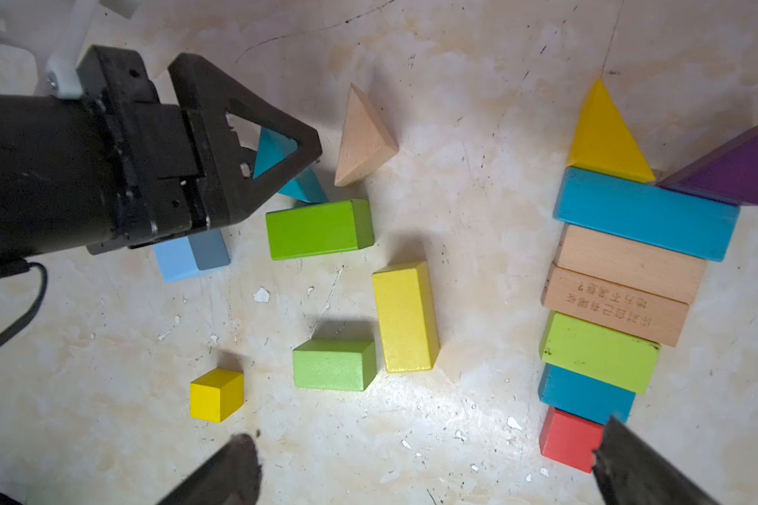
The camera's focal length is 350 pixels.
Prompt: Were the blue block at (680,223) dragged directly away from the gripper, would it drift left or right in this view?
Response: Right

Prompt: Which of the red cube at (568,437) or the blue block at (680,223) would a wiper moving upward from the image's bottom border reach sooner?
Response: The red cube

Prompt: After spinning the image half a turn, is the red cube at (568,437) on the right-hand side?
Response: No

